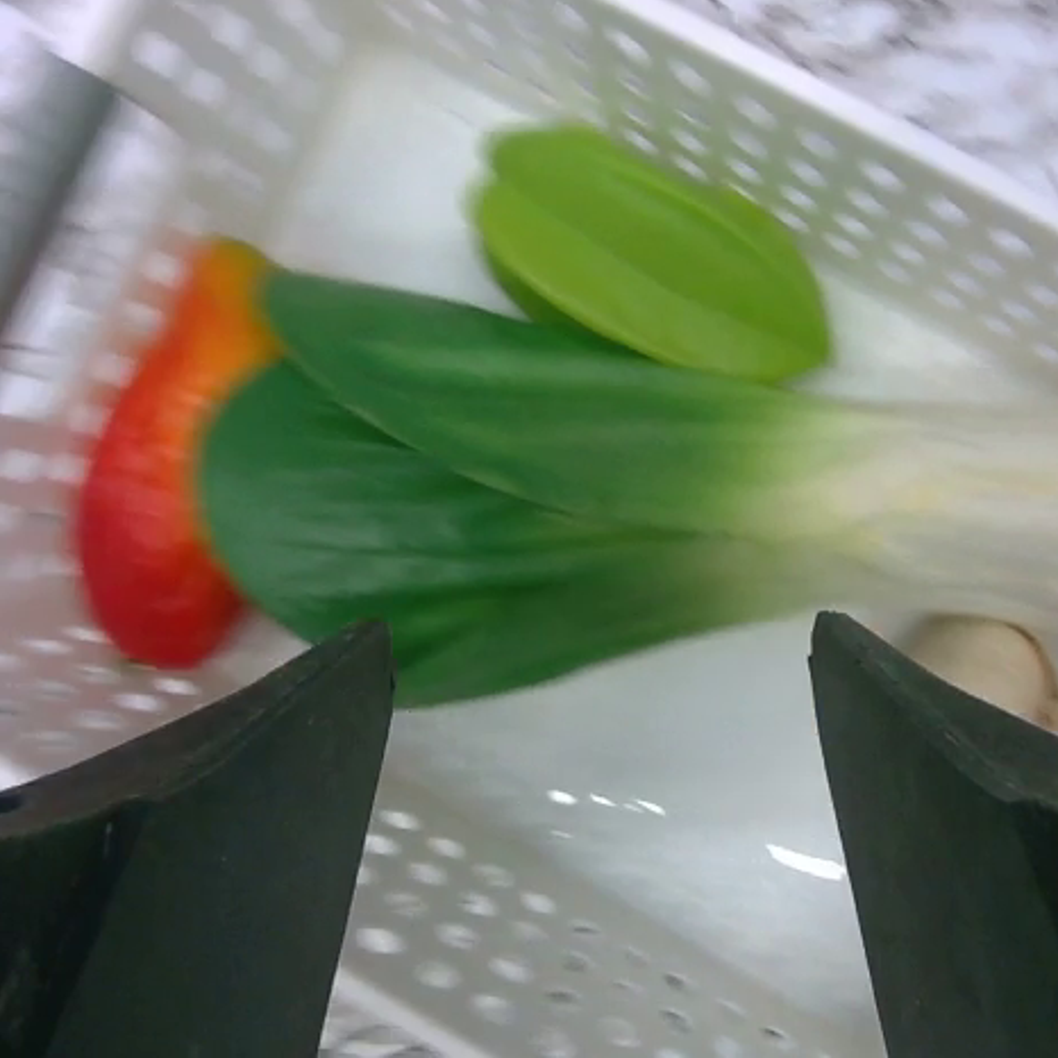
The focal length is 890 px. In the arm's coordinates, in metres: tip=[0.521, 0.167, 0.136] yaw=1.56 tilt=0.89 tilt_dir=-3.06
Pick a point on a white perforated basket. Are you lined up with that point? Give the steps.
White perforated basket: pixel (652, 900)
Going straight down, the gripper lands at: (633, 609)
Offset right in the picture ~ -0.003 m
Offset up in the picture ~ -0.092 m
Picture right, in the arm's axes = (cos(yaw), sin(yaw)) = (cos(1.56), sin(1.56)) = (0.011, 1.000)
Picture up, in the arm's axes = (-sin(yaw), cos(yaw)) = (-1.000, 0.011)
Move = offset right * picture right + offset up * picture up = -0.003 * (0.011, 1.000) + (-0.092) * (-1.000, 0.011) = (0.092, -0.004) m
Target = tip + move = (0.521, 0.167) + (0.092, -0.004) = (0.613, 0.163) m
Distance to move = sqrt(0.092**2 + (-0.004)**2) = 0.092 m
Lined up (within 0.02 m)? 0.092 >= 0.02, so no
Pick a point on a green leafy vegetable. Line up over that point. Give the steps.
Green leafy vegetable: pixel (600, 239)
Going straight down, the gripper lands at: (633, 609)
Offset right in the picture ~ -0.008 m
Offset up in the picture ~ 0.086 m
Picture right, in the arm's axes = (cos(yaw), sin(yaw)) = (cos(1.56), sin(1.56)) = (0.011, 1.000)
Picture up, in the arm's axes = (-sin(yaw), cos(yaw)) = (-1.000, 0.011)
Move = offset right * picture right + offset up * picture up = -0.008 * (0.011, 1.000) + 0.086 * (-1.000, 0.011) = (-0.086, -0.007) m
Target = tip + move = (0.521, 0.167) + (-0.086, -0.007) = (0.435, 0.160) m
Distance to move = sqrt((-0.086)**2 + (-0.007)**2) = 0.086 m
Lined up before moving (within 0.02 m)? 0.086 >= 0.02, so no
